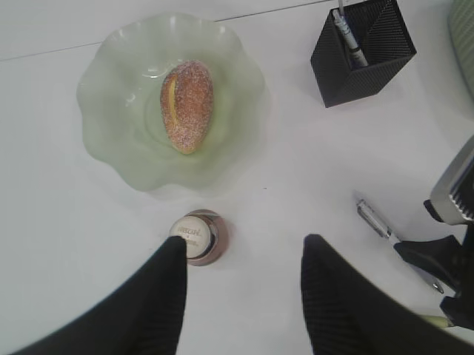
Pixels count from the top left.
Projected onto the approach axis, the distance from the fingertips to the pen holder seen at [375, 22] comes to 36.7 cm.
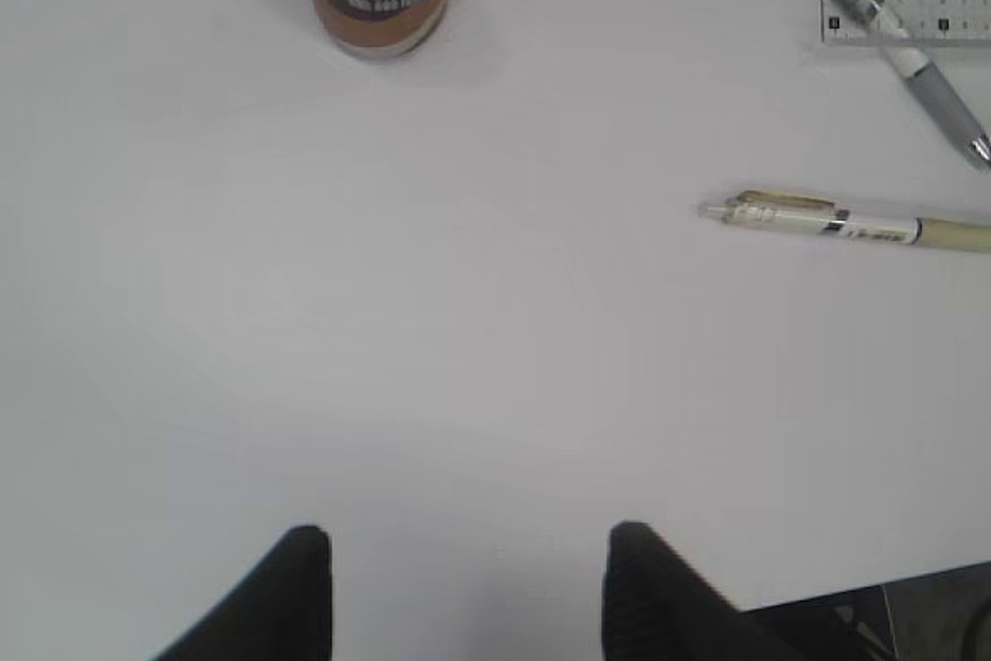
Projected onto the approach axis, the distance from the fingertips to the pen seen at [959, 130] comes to 28.4 cm.
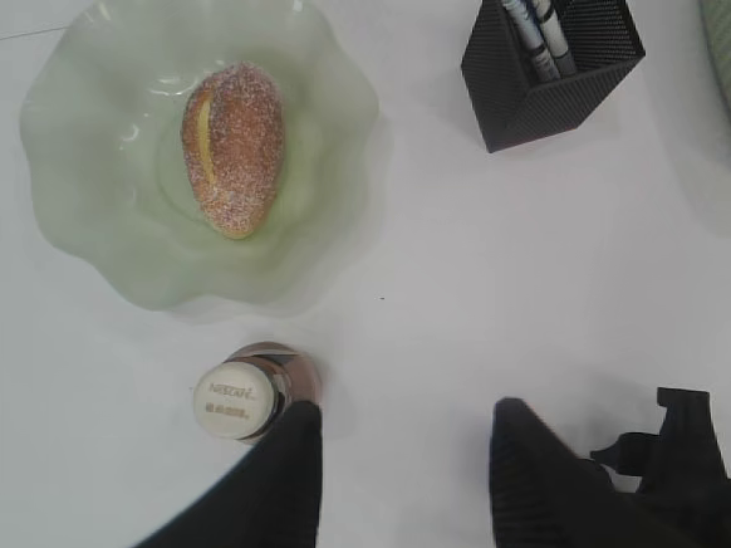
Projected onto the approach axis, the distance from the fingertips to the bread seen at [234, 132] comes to 28.3 cm.
